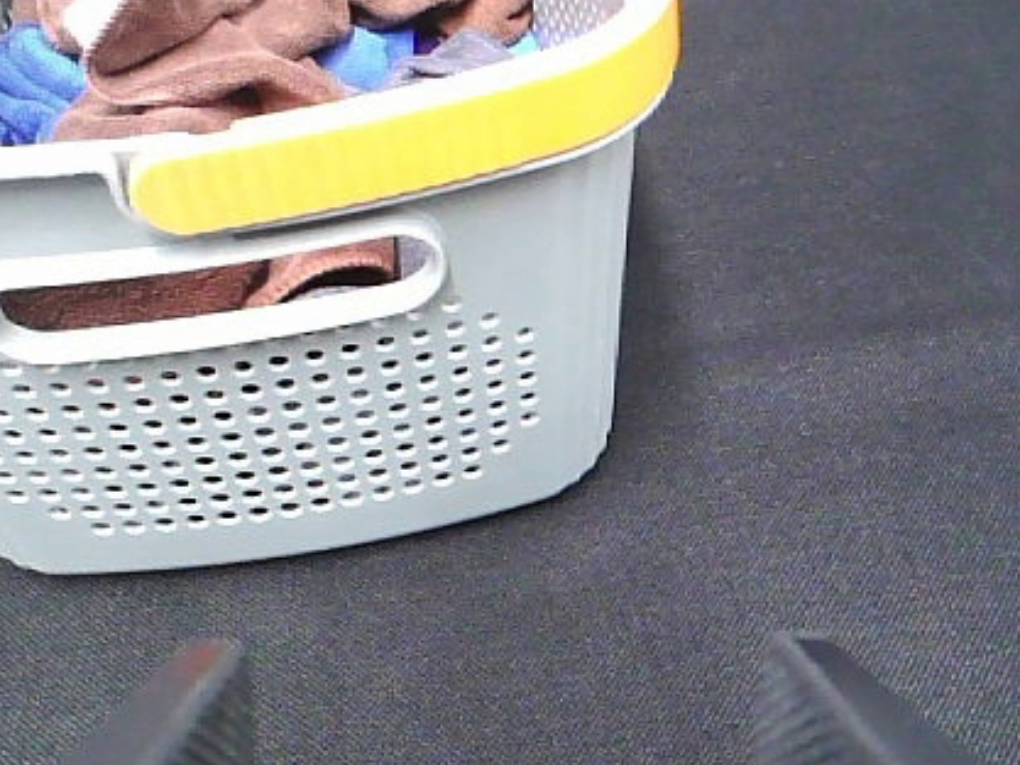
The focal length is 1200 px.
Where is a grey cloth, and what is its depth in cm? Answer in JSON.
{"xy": [470, 47], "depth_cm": 51.7}
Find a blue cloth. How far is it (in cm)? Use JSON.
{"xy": [20, 81], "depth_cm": 48.1}
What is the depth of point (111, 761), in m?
0.091
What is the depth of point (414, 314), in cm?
33.3
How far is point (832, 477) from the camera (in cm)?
43.5
